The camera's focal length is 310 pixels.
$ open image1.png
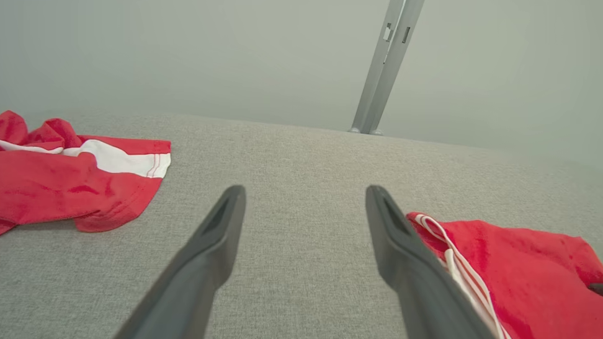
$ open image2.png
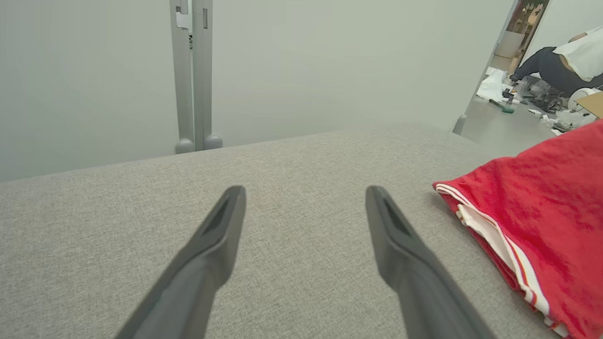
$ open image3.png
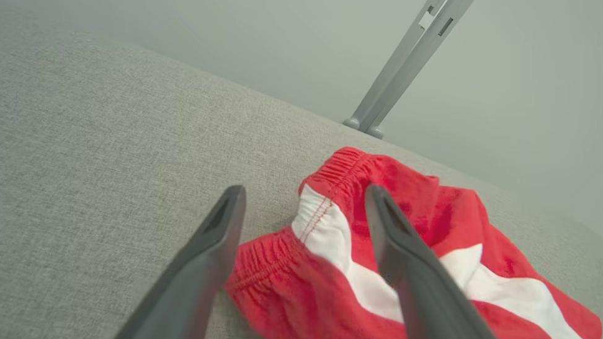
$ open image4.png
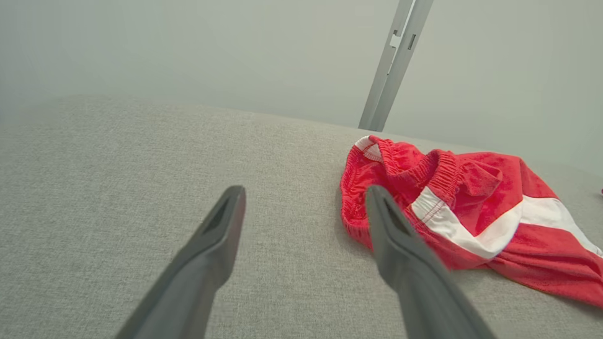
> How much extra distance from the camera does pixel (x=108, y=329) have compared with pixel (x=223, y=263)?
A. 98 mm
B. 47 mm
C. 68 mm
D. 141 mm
A. 98 mm
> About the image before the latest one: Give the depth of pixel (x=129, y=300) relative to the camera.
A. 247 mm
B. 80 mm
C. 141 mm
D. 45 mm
C. 141 mm
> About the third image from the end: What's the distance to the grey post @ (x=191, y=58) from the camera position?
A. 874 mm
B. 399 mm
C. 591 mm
C. 591 mm
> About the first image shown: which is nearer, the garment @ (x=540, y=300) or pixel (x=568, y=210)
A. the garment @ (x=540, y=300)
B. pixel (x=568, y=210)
A. the garment @ (x=540, y=300)
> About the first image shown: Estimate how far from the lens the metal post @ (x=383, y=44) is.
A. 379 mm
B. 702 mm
B. 702 mm
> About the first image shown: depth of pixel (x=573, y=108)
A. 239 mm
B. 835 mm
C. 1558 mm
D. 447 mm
B. 835 mm
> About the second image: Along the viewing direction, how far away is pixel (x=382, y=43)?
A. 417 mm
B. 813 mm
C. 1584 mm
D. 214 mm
B. 813 mm
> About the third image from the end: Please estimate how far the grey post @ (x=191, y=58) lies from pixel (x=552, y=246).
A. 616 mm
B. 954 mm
A. 616 mm
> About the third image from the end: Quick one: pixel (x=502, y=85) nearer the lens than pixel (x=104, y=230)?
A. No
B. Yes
A. No
